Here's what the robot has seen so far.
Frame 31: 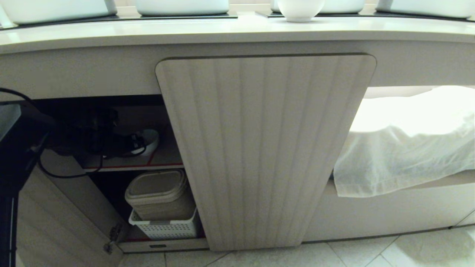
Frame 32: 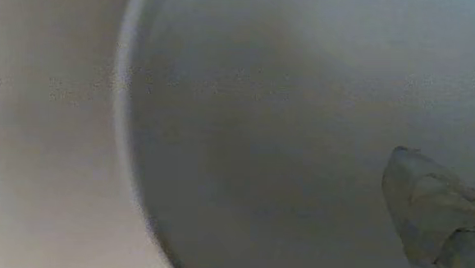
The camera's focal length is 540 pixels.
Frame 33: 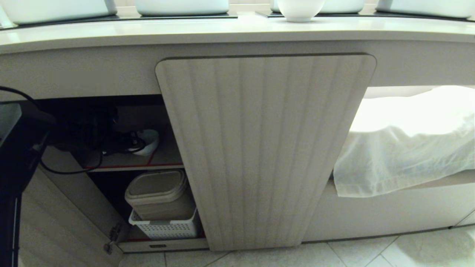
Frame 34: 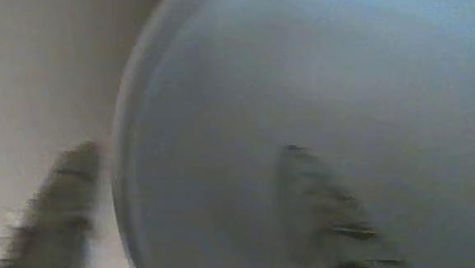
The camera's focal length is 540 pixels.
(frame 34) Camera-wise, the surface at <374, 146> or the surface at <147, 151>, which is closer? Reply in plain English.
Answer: The surface at <147, 151>, I think.
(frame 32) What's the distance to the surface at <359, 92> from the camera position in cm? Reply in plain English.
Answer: Roughly 15.8 centimetres.
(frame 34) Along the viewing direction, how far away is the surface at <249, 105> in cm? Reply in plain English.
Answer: Roughly 14.8 centimetres.
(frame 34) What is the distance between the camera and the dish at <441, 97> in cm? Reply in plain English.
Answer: Close to 15.7 centimetres.
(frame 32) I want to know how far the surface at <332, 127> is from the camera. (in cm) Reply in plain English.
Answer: 15.8 centimetres from the camera.
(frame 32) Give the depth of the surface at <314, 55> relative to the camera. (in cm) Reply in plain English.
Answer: The camera is 15.6 centimetres from the surface at <314, 55>.
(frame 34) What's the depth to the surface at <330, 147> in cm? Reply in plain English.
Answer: 15.6 centimetres.
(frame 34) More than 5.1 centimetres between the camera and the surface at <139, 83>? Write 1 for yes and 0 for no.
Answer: 1
